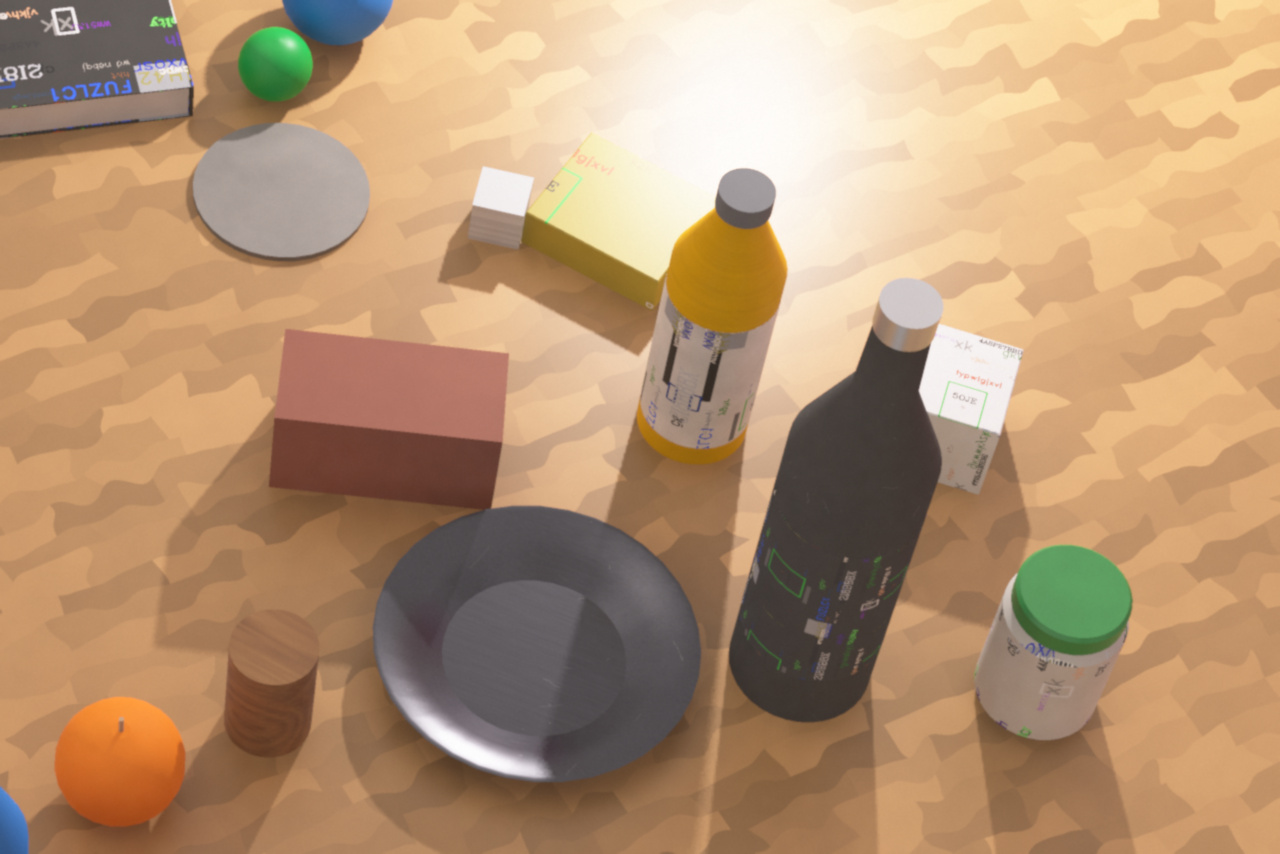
In the actual world, the block at (x=388, y=419) is how far from the cylinder at (x=271, y=682)?
1. 0.29 meters
2. 0.07 meters
3. 0.18 meters
4. 0.11 meters
3
At what distance from the camera does the jar at (x=1054, y=642) appear?
1. 1.74 meters
2. 2.54 meters
1
The jar at (x=1054, y=642) from the bottle at (x=842, y=523), distance?
1. 0.27 meters
2. 0.08 meters
3. 0.15 meters
4. 0.05 meters
3
depth from camera for the block at (x=388, y=419)
1. 1.80 meters
2. 0.53 meters
3. 0.97 meters
1
how far away is the point at (x=291, y=380) from the point at (x=19, y=8)
1. 0.33 meters
2. 0.21 meters
1
Depth-wise, the point at (x=1189, y=114) or the bottle at (x=842, y=523): which comes first?
1. the bottle at (x=842, y=523)
2. the point at (x=1189, y=114)
1
